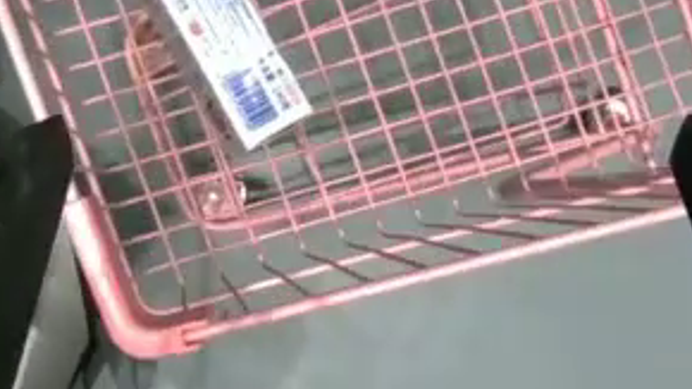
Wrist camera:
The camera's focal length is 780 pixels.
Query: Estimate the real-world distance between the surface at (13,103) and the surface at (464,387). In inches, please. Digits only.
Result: 28.4
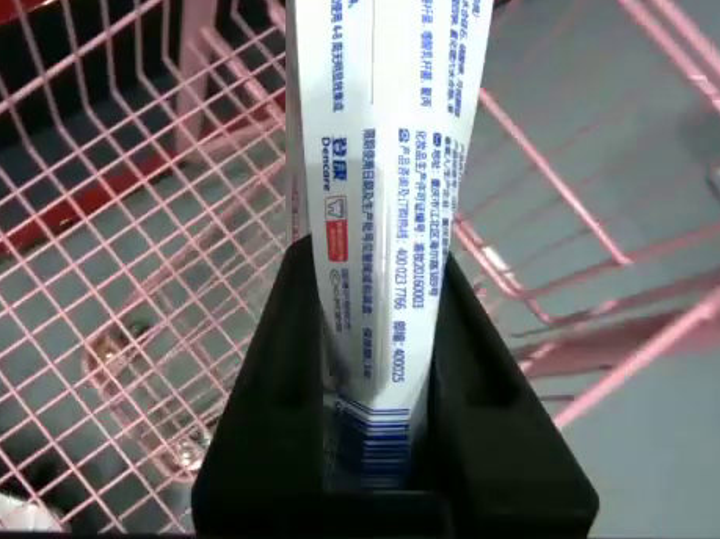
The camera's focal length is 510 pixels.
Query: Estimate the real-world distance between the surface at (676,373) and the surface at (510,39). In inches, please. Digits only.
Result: 31.1
